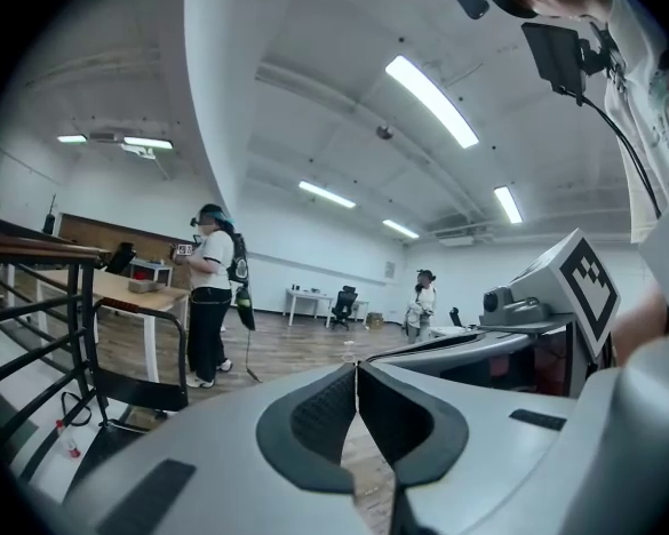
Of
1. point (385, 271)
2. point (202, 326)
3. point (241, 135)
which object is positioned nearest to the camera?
point (202, 326)

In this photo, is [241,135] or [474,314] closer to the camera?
[241,135]

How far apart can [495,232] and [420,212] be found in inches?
77.26

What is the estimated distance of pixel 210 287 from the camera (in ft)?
3.863

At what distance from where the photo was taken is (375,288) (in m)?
5.584

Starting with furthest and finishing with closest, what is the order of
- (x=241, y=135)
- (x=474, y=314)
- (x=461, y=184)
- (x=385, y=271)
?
1. (x=385, y=271)
2. (x=474, y=314)
3. (x=461, y=184)
4. (x=241, y=135)

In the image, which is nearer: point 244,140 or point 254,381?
point 254,381

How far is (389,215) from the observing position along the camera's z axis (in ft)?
14.721

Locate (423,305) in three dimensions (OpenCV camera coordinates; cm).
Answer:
(137.5, 59.1, 243.2)

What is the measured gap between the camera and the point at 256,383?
1424 millimetres

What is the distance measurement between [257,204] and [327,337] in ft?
11.870

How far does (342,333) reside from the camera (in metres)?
3.771

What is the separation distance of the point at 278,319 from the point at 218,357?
2.576m

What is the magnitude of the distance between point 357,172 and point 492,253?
12.788ft

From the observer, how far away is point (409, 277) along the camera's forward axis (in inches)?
219.77

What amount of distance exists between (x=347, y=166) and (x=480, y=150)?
2464 millimetres

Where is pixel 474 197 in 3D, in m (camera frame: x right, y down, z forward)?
(3.020, -1.603, 2.991)

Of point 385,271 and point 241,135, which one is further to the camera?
point 385,271

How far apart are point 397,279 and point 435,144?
4499mm

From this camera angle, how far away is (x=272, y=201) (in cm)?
430.5

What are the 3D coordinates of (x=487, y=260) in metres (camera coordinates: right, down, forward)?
(3.919, -0.237, 3.499)

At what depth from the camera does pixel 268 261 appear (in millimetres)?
4342

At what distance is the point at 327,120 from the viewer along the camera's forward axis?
2272 mm
